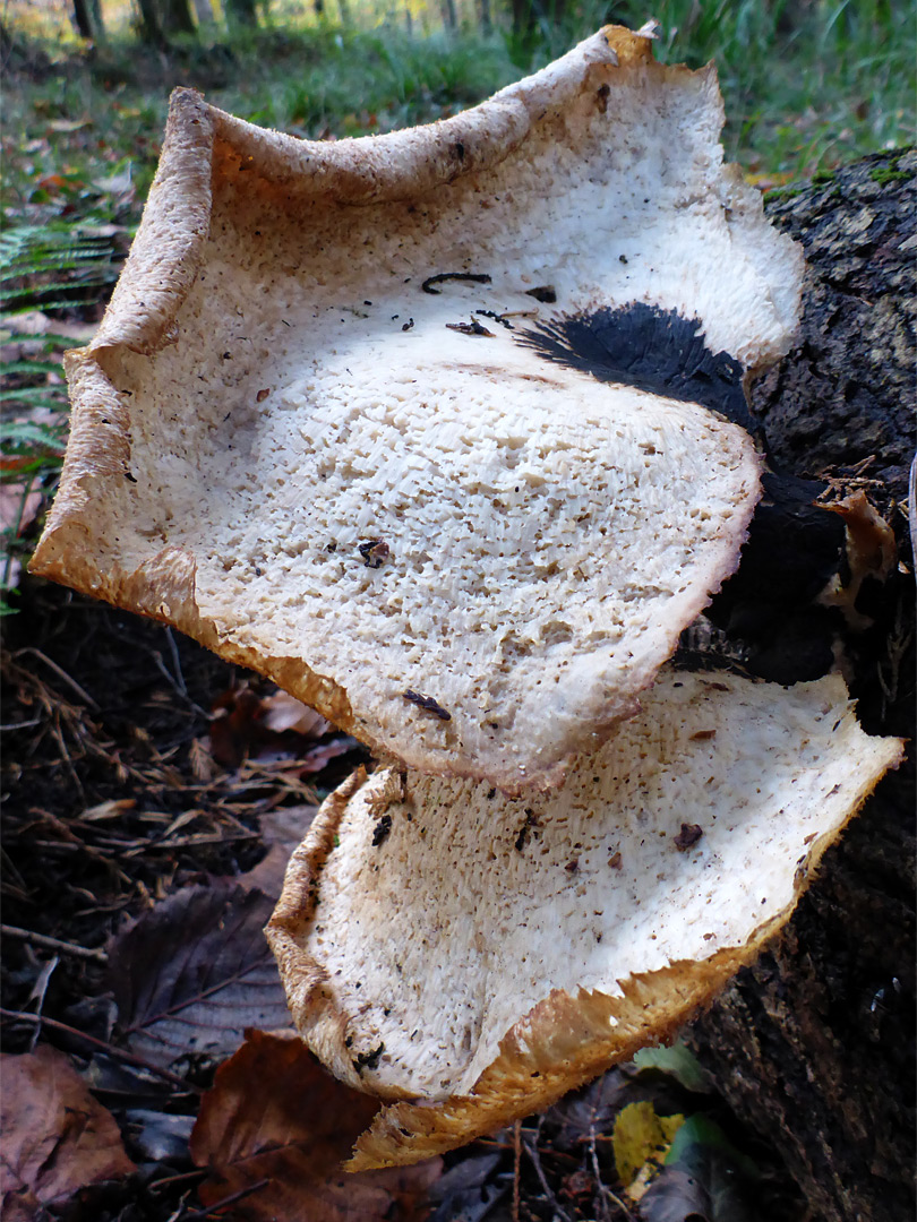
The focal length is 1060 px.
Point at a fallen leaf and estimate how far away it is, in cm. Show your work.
Position in the image: (197, 975)
Edges: (134, 1051), (263, 895)
Size in pixels = sqrt((263 - 134)^2 + (1051 - 895)^2) = 202 px
True size ≈ 9.1 cm
Depth = focal length * true size / size in pixels = 1060 * 9.1 / 202 = 47.8 cm
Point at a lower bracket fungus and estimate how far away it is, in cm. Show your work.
Position in the image: (556, 904)
Edges: (307, 1041), (894, 738)
Size in pixels = sqrt((894 - 307)^2 + (1041 - 738)^2) = 661 px
True size ≈ 19.3 cm
Depth = focal length * true size / size in pixels = 1060 * 19.3 / 661 = 31.0 cm
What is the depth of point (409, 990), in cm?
33.8
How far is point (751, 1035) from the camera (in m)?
0.383
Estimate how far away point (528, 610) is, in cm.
27.5
